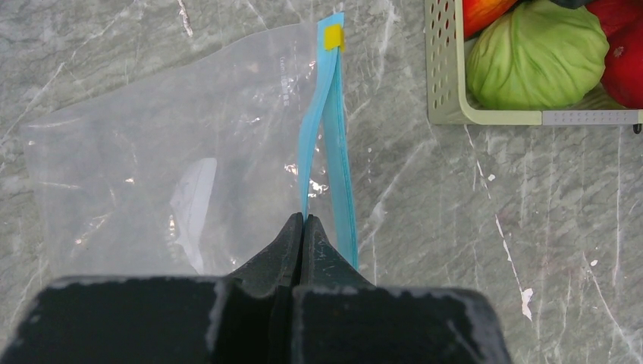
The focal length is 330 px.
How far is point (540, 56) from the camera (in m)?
0.24
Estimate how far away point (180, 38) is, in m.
0.31
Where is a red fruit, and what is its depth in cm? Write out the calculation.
Location: (622, 81)
Edges: (622, 29), (622, 105)
Size in pixels = 105 - 29 = 76 px
Physical size ~ 5.7 cm
Depth = focal length * physical size / size in pixels = 330 * 5.7 / 76 = 24.8 cm
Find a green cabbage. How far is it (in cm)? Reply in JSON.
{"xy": [537, 56], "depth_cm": 24.1}
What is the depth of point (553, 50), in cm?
23.7
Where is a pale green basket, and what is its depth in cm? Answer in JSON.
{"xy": [454, 106], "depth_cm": 25.5}
